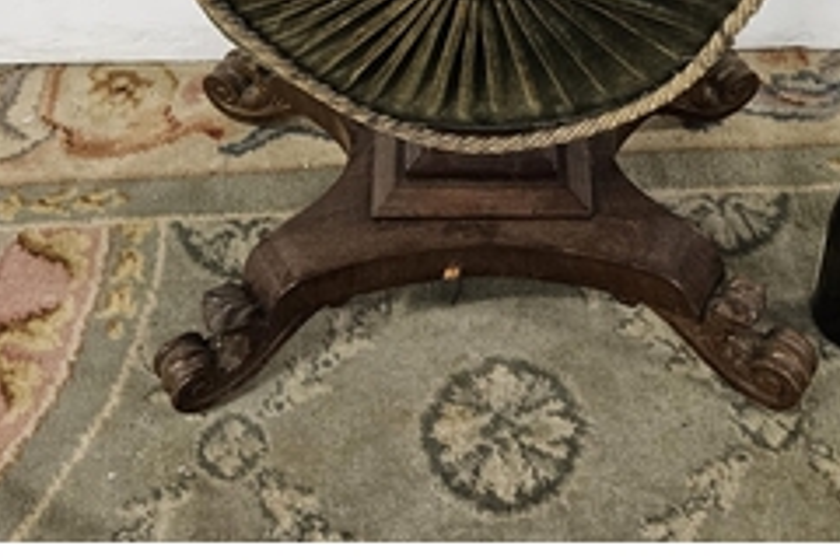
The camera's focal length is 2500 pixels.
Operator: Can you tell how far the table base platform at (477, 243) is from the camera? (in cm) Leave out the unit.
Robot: 206.3
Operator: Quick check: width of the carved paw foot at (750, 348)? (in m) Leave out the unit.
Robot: 0.076
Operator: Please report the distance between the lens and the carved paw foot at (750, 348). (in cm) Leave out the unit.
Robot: 204.8
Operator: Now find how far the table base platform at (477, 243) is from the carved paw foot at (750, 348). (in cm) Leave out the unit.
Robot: 23.9
